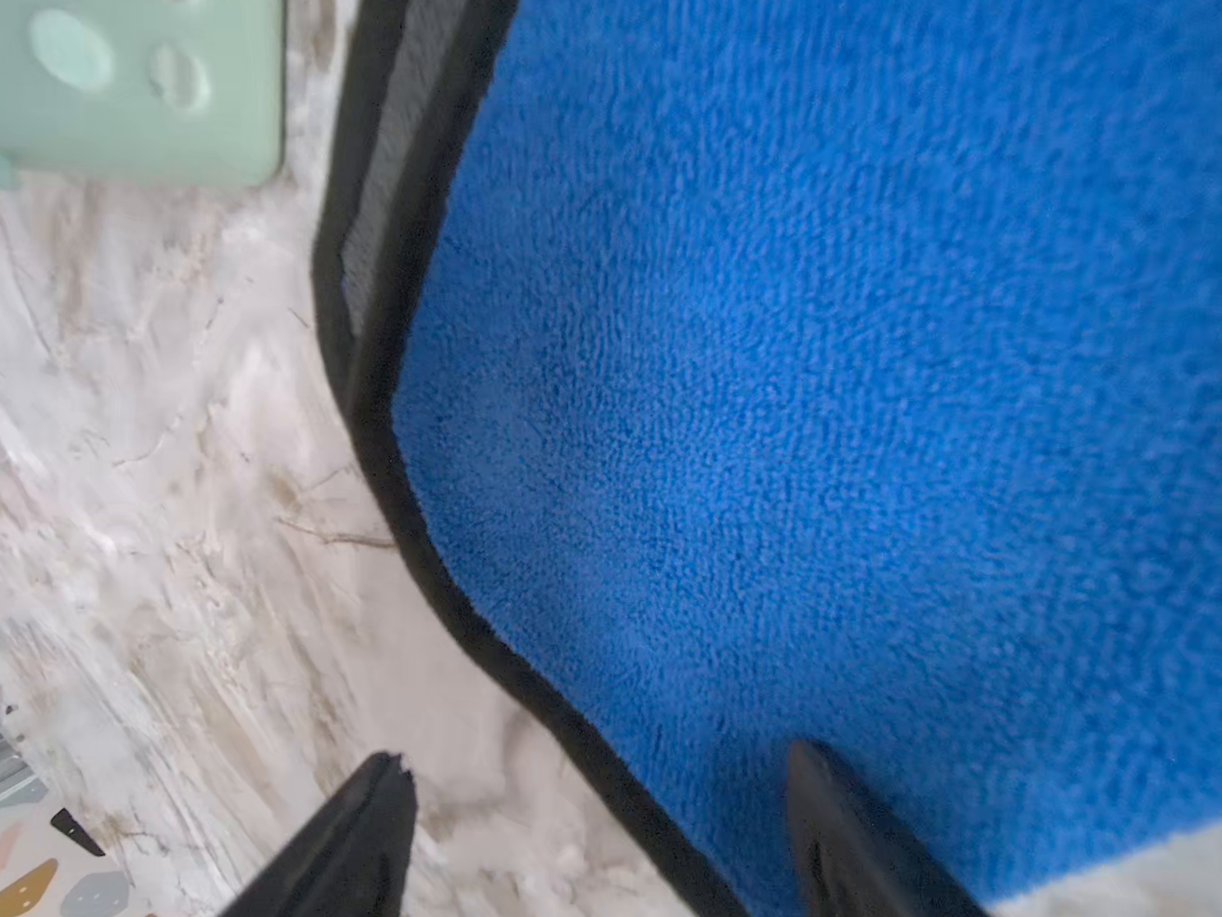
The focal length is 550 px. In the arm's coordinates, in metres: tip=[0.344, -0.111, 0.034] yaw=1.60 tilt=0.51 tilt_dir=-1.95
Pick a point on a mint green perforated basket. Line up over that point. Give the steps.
Mint green perforated basket: at (35, 79)
Spot straight below the gripper: (645, 696)
Offset right in the image ≈ -0.072 m
Offset up in the image ≈ 0.100 m
Image right, in the arm's axes = (cos(yaw), sin(yaw)) = (cos(1.60), sin(1.60)) = (-0.029, 1.000)
Image up, in the arm's axes = (-sin(yaw), cos(yaw)) = (-1.000, -0.029)
Move = offset right × image right + offset up × image up = -0.072 × (-0.029, 1.000) + 0.100 × (-1.000, -0.029) = (-0.098, -0.075) m
New position = tip + move = (0.344, -0.111) + (-0.098, -0.075) = (0.246, -0.186) m
Length of the move = √((-0.098)² + (-0.075)²) = 0.123 m
Lined up to begin with (within 0.02 m)? 0.123 ≥ 0.02, so no
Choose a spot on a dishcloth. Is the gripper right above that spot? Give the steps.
Dishcloth: at (887, 379)
Spot straight below the gripper: (645, 696)
Offset right in the image ≈ 0.036 m
Offset up in the image ≈ 0.063 m
Image right, in the arm's axes = (cos(yaw), sin(yaw)) = (cos(1.60), sin(1.60)) = (-0.029, 1.000)
Image up, in the arm's axes = (-sin(yaw), cos(yaw)) = (-1.000, -0.029)
Move = offset right × image right + offset up × image up = 0.036 × (-0.029, 1.000) + 0.063 × (-1.000, -0.029) = (-0.064, 0.034) m
New position = tip + move = (0.344, -0.111) + (-0.064, 0.034) = (0.280, -0.077) m
Length of the move = √((-0.064)² + 0.034²) = 0.072 m
Lined up (within 0.02 m)? 0.072 ≥ 0.02, so no
